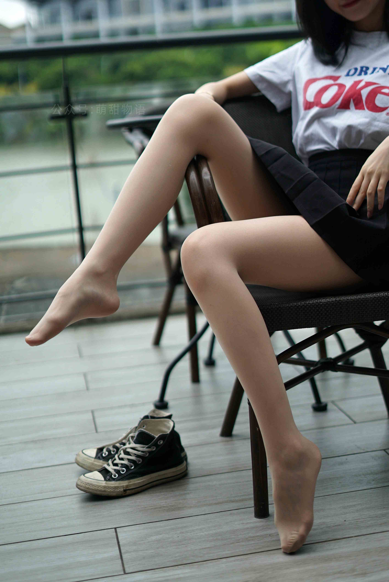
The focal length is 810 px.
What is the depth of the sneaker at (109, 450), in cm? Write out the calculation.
Edge pixels: (79, 465), (171, 413)
Physical size across the line of sight ≈ 25.3 cm
Size in pixels = √((171 - 79)² + (465 - 413)²) = 106 px
Distance = focal length × physical size / size in pixels = 810 × 25.3 / 106 = 193.3 cm
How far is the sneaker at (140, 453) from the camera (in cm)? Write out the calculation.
Edge pixels: (76, 485), (184, 448)
Physical size across the line of sight ≈ 25.9 cm
Size in pixels = √((184 - 76)² + (485 - 448)²) = 114 px
Distance = focal length × physical size / size in pixels = 810 × 25.9 / 114 = 184.0 cm
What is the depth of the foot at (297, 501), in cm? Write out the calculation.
Edge pixels: (301, 435), (285, 552)
Physical size across the line of sight ≈ 22.8 cm
Size in pixels = √((301 - 285)² + (552 - 435)²) = 118 px
Distance = focal length × physical size / size in pixels = 810 × 22.8 / 118 = 156.5 cm
